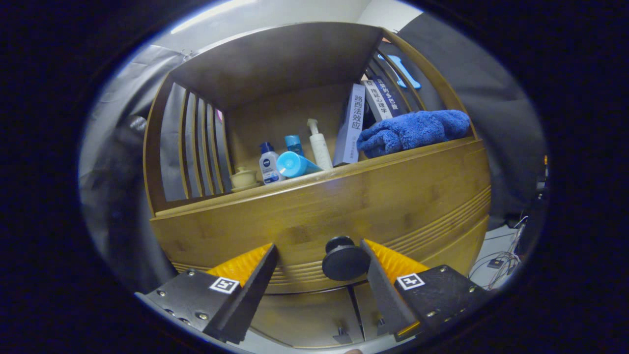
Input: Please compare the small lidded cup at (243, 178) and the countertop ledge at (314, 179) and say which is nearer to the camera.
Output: The countertop ledge
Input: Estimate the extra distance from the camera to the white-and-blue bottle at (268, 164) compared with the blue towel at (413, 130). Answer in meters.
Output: About 0.260 m
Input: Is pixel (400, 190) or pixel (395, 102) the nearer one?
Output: Pixel (400, 190)
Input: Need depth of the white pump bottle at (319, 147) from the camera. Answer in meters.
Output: About 0.457 m
